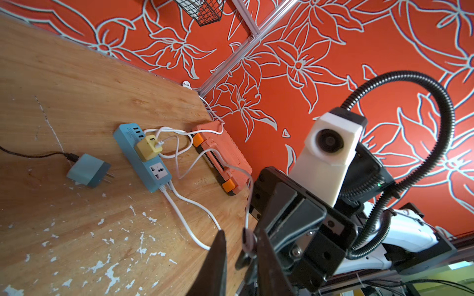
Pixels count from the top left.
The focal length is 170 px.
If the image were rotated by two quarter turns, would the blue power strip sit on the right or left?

Right

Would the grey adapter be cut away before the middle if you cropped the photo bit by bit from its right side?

No

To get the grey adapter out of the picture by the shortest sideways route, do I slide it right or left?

Left

